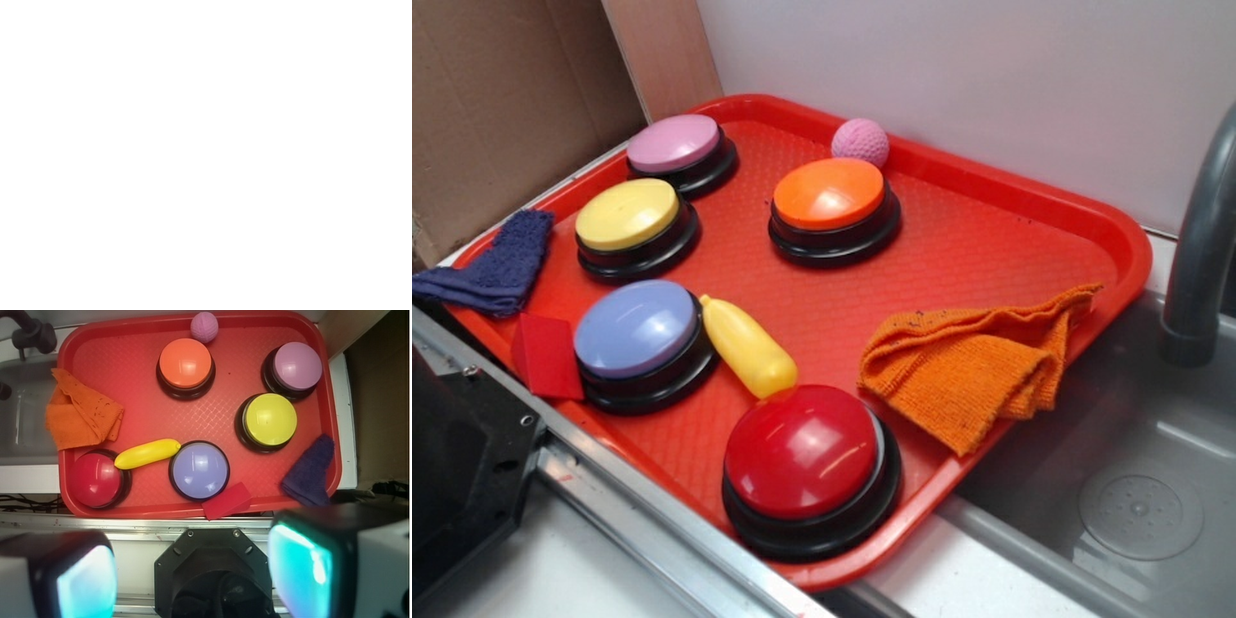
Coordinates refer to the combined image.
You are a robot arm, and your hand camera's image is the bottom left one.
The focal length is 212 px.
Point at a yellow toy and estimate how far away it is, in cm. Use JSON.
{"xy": [148, 454], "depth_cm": 28.6}
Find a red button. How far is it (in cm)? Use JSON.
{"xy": [95, 478], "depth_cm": 27.6}
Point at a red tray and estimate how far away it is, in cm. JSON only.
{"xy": [129, 367], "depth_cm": 31.7}
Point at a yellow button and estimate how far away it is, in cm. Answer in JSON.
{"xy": [269, 419], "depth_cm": 28.3}
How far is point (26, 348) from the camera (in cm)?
31.0
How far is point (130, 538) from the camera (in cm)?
29.3
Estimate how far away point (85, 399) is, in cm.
28.6
